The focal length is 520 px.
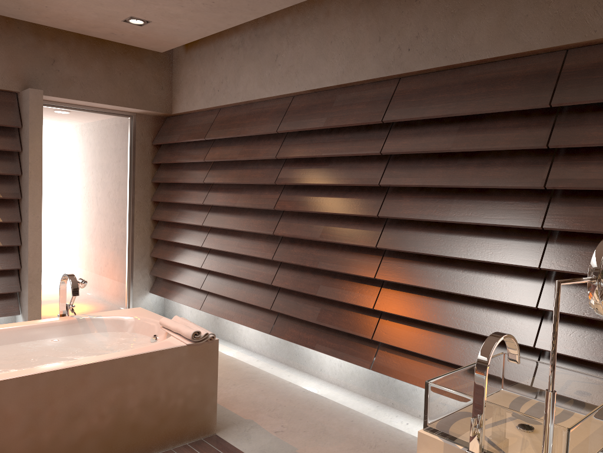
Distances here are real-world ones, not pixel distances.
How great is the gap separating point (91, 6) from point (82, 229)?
6.92 feet

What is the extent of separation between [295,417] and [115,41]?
11.2ft

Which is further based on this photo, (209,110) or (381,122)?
(209,110)

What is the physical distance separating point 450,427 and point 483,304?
1.63 metres

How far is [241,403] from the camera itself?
10.2 ft

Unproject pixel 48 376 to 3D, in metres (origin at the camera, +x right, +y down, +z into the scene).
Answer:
(-1.03, 0.61, 2.14)

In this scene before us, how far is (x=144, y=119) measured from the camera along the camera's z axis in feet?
17.1

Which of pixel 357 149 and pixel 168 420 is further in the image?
pixel 357 149

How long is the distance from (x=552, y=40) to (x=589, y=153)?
22.3 inches

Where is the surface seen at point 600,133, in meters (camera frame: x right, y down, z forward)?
(1.31, -0.41, 2.28)

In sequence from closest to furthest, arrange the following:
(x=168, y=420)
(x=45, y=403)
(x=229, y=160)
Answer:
1. (x=45, y=403)
2. (x=168, y=420)
3. (x=229, y=160)

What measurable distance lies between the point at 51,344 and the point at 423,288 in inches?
81.5

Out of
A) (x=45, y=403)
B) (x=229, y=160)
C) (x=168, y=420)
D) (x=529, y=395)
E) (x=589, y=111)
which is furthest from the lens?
(x=229, y=160)

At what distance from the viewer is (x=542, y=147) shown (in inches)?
96.3

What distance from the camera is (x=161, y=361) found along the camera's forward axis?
248 cm

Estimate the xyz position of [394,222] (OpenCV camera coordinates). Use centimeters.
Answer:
(57, -2, 318)

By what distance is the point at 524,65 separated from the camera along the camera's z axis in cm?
262

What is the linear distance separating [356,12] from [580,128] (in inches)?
64.9

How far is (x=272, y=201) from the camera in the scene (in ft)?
12.9

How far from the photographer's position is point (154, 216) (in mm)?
5290

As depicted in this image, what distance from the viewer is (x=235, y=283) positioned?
4365 mm

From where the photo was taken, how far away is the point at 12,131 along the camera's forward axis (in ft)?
13.8

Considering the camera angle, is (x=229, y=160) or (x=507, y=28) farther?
(x=229, y=160)
